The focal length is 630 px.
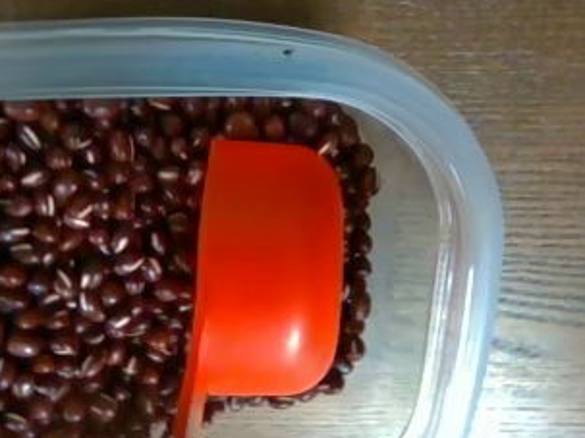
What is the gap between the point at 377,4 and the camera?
0.179m

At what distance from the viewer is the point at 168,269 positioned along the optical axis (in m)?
0.143

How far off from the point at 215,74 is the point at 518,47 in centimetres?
11.2

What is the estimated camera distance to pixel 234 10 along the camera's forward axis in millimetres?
176

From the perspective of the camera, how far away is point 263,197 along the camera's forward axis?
127mm

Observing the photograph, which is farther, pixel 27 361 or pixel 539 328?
pixel 539 328

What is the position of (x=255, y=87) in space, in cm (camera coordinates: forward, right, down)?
(11.0, -0.7, -2.3)

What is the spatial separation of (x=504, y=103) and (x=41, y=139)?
0.429 ft

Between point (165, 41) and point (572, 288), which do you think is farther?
point (572, 288)

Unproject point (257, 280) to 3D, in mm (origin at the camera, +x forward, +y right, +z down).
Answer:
(123, -7, 12)

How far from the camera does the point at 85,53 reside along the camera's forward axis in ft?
0.349

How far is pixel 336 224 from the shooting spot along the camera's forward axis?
13.0 cm

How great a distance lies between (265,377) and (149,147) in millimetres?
57

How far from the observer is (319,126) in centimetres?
14.5

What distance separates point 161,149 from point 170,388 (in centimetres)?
6.1

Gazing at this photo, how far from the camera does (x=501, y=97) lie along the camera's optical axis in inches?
7.54

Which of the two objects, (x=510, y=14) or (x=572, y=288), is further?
(x=572, y=288)

